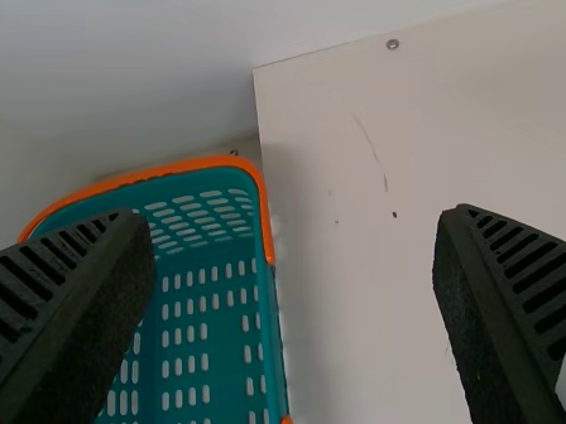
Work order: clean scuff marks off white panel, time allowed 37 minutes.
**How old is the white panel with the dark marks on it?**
Can't tell from the photo.

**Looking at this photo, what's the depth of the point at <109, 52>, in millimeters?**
553 mm

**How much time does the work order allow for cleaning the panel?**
37 minutes

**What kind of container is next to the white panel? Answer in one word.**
Basket

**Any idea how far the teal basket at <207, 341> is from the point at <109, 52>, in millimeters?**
365 mm

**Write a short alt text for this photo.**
A teal basket with an orange rim stands beside a scuffed white panel, seen between two dark gripper fingers.

